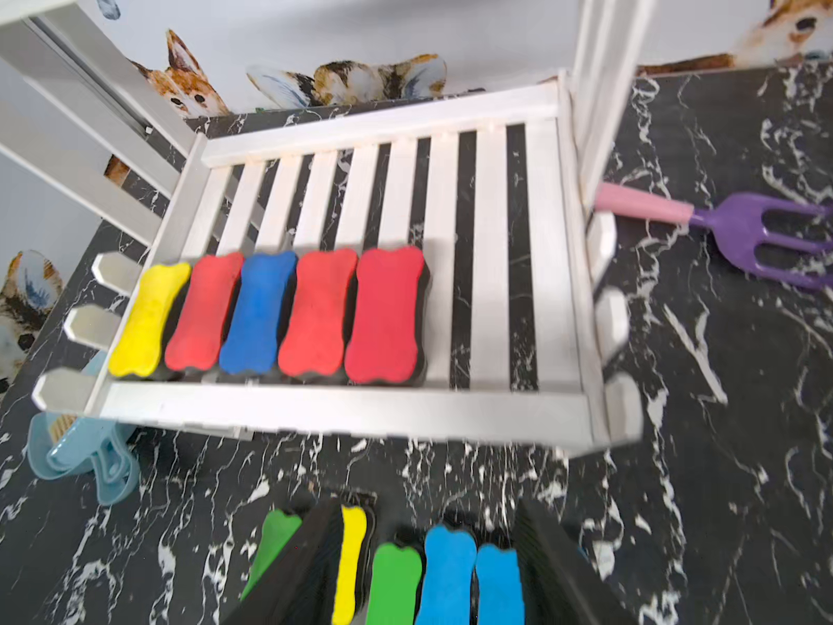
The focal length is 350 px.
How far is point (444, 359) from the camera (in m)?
0.186
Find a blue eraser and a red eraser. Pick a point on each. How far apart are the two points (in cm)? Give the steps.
Blue eraser: pixel (248, 352), depth ≈ 19.3 cm
Red eraser: pixel (383, 357), depth ≈ 17.6 cm
Offset across the image ≈ 7.7 cm
Depth offset = 19.3 − 17.6 = 1.7 cm
Straight-line distance = √(offset across the image² + depth offset²) = √(7.7² + 1.7²) = 7.9 cm
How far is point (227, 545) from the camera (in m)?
0.310
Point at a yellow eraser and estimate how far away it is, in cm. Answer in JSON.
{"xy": [165, 278], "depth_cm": 23.0}
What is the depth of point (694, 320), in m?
0.290
